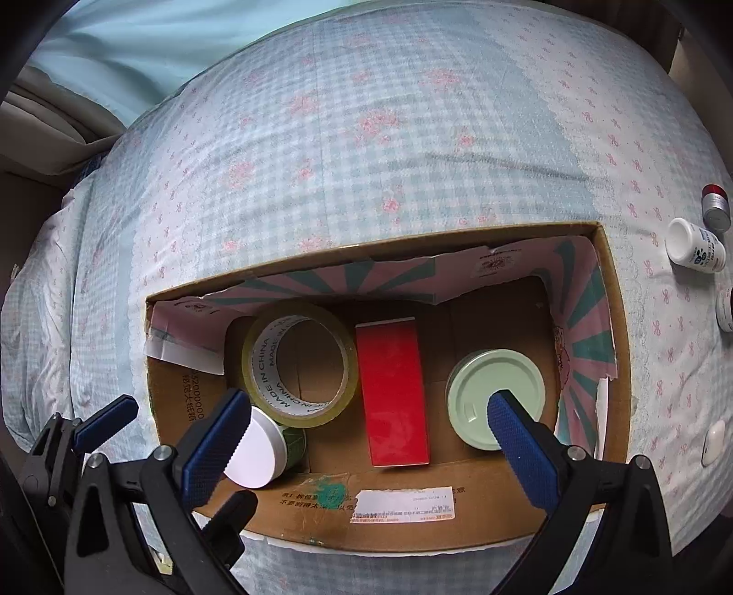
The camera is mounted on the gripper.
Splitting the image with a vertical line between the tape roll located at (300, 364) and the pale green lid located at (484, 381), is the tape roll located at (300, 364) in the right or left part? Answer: left
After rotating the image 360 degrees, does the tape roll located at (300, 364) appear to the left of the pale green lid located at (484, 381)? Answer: yes
